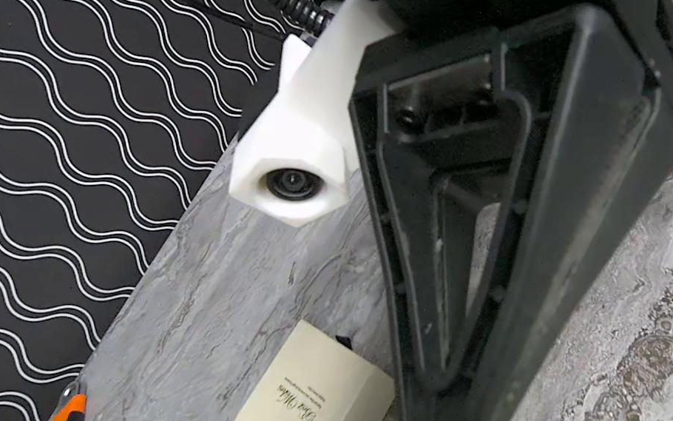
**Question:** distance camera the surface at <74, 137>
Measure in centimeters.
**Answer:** 59.3 centimeters

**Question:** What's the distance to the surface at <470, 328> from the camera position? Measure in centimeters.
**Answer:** 9.5 centimeters

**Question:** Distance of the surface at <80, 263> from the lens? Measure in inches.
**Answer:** 23.5 inches

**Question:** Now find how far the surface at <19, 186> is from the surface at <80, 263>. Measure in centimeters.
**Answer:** 8.8 centimeters

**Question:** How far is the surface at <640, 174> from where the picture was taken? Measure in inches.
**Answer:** 3.8 inches

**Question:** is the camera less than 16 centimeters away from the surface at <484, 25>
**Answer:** yes

